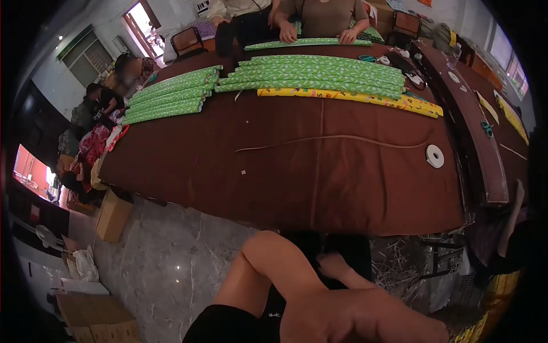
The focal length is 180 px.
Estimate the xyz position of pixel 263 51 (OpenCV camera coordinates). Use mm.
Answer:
(-56, -645, 780)

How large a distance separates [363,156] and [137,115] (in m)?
1.11

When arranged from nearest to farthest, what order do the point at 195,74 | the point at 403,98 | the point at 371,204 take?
the point at 371,204
the point at 403,98
the point at 195,74

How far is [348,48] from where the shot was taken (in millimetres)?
709

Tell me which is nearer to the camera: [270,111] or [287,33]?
[270,111]

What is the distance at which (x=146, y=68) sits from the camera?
1.21 metres

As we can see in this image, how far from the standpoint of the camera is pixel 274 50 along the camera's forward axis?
0.78 meters

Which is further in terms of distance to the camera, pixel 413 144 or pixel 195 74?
pixel 195 74

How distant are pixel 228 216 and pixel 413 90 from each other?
2.923 feet

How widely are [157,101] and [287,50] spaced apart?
2.434ft

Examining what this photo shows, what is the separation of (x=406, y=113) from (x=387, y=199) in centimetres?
34.4

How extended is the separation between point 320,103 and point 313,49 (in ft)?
1.61

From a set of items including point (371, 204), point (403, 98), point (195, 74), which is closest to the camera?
point (371, 204)

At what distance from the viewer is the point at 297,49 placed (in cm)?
78.0

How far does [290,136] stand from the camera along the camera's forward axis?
513 millimetres

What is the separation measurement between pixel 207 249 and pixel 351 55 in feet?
5.26

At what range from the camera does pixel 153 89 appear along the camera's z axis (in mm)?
717

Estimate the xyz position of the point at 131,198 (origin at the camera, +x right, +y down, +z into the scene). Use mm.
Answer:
(-1533, 285, 1416)

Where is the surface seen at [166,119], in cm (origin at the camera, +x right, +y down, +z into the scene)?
(-50.0, -24.6, 68.4)

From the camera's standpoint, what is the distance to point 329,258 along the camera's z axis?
47.4cm

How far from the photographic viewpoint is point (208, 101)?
2.179 feet

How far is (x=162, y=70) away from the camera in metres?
1.33

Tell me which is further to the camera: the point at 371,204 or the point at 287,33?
the point at 287,33
